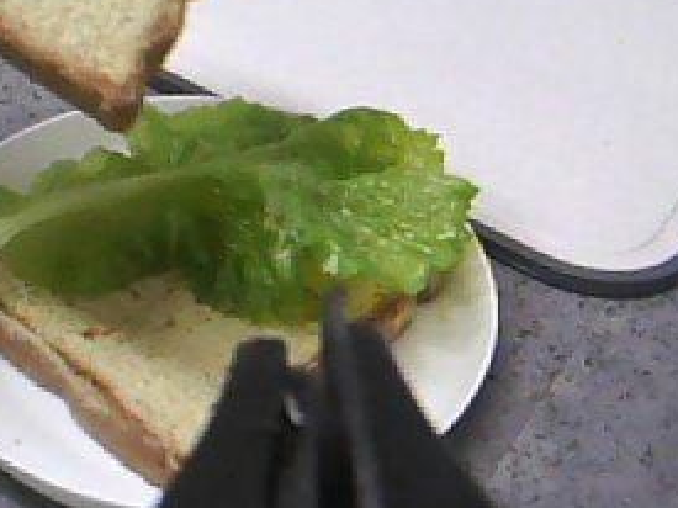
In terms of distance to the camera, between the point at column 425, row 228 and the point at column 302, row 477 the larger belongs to the point at column 425, row 228.
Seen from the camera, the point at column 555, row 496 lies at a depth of 0.36 m.
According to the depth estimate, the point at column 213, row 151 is 0.39 m from the camera.
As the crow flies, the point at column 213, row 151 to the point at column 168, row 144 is 0.02 m.
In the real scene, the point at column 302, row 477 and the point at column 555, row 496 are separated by 0.28 m, point to point.
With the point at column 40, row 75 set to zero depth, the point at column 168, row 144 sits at 0.13 m.
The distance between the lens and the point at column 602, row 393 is 0.40 m.
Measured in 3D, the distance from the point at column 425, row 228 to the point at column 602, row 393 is 0.08 m.
